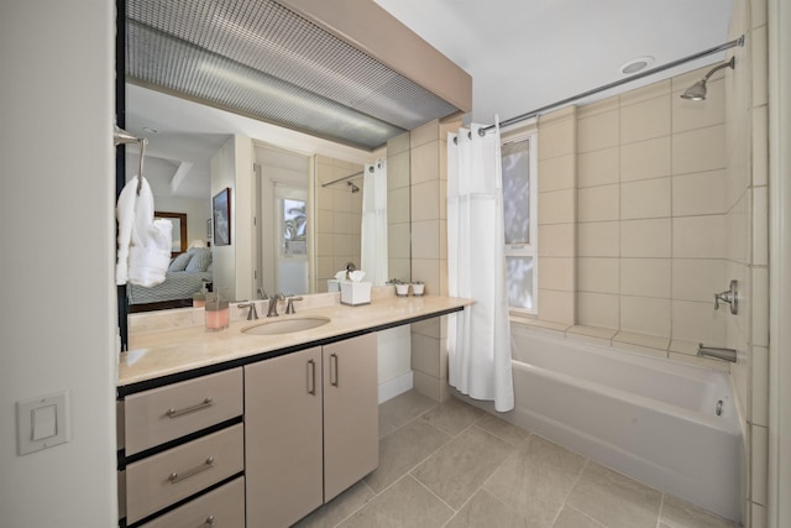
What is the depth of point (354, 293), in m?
1.941
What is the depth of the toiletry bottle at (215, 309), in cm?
131.3
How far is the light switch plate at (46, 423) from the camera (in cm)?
58.9
